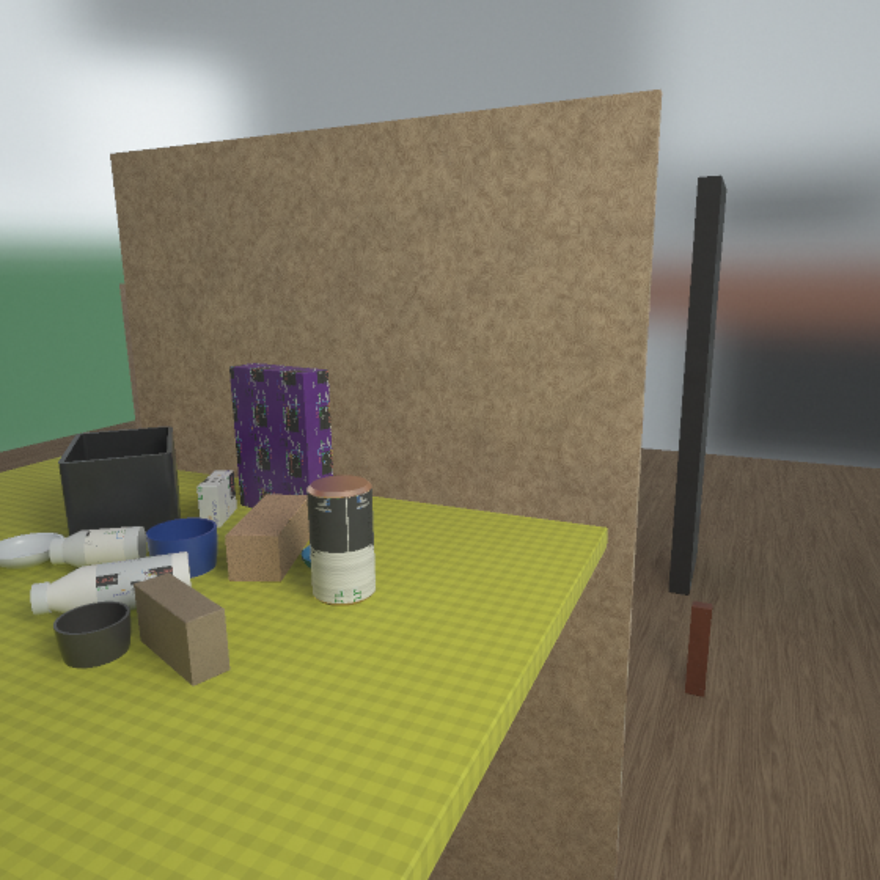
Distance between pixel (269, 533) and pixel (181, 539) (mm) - 146 millimetres
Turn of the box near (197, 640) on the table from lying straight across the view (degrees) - 45 deg
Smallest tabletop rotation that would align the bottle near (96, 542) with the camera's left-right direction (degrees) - 11 deg
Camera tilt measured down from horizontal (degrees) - 13 deg
